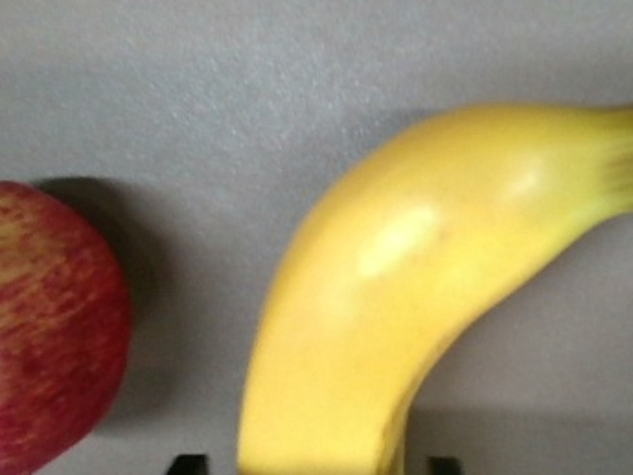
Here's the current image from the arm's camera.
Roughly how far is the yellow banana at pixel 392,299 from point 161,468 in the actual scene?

Best guess: 103 mm.

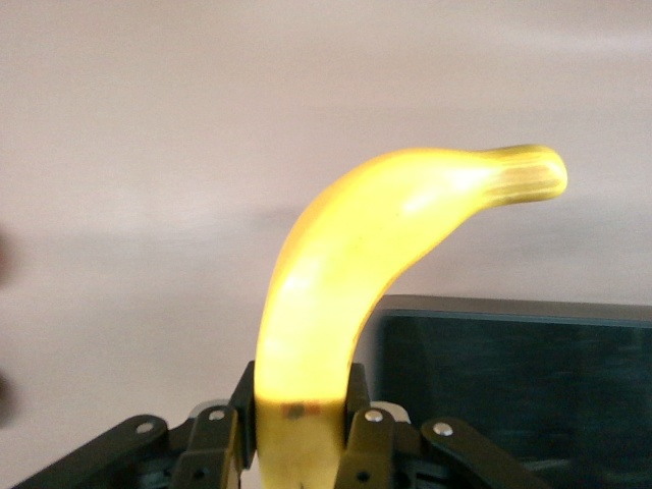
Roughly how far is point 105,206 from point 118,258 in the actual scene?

Best guess: 47 mm.

